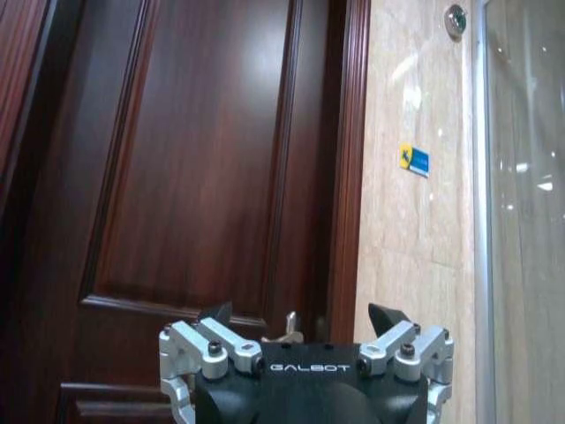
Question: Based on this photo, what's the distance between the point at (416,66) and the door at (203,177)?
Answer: Roughly 0.760 m.

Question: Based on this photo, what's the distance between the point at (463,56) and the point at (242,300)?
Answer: Roughly 1.047 m.

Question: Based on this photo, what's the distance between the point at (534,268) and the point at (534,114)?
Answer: Roughly 0.503 m.

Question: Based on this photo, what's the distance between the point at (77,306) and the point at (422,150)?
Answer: Roughly 1.008 m.

